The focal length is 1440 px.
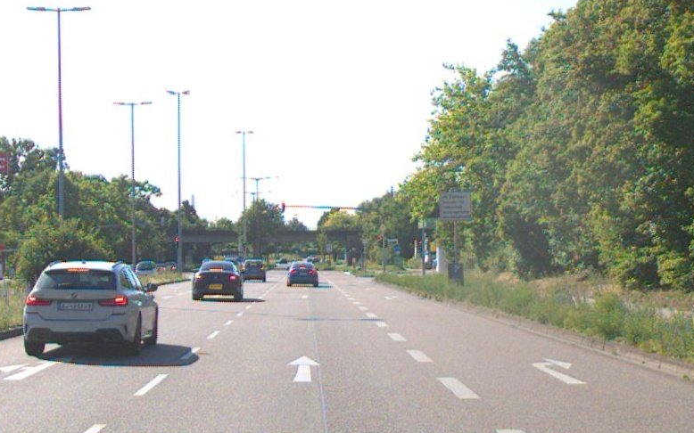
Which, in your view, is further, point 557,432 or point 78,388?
point 78,388

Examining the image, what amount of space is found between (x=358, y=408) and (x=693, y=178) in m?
24.0

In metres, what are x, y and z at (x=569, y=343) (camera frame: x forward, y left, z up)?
(27.21, -4.21, -2.29)

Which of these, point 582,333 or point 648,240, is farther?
point 648,240

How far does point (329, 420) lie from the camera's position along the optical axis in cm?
1393

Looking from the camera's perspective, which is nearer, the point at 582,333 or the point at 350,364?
the point at 350,364

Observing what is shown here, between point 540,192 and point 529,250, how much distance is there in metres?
8.81

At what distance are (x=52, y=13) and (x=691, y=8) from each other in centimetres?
2380

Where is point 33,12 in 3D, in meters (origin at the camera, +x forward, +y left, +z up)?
(52.49, 11.41, 7.06)

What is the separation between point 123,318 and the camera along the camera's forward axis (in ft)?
72.1

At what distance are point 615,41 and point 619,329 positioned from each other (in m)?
23.0

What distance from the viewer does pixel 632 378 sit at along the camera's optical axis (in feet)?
63.1

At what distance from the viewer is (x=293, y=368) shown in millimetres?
20772

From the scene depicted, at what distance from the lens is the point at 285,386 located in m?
17.8

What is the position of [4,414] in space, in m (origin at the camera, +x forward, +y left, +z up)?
(14.62, 3.50, -1.93)

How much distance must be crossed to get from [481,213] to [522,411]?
182ft

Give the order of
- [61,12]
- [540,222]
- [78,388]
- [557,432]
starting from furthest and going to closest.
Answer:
[540,222] → [61,12] → [78,388] → [557,432]

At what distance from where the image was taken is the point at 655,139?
37139mm

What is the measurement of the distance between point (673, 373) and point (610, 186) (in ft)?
88.1

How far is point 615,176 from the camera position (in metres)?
46.2

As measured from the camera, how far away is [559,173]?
5428 cm

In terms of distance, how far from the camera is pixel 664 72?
40346 mm

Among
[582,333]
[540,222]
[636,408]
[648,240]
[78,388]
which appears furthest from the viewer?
[540,222]
